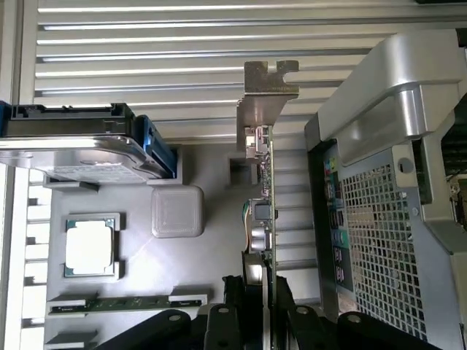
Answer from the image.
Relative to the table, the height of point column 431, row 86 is 16.6 cm.
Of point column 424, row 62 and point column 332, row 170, point column 424, row 62 is higher.
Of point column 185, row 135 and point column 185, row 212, point column 185, row 212 is higher.
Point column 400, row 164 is 15.0 cm above the table.
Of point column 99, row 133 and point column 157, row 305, point column 99, row 133 is higher.
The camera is 30.4 cm above the table.
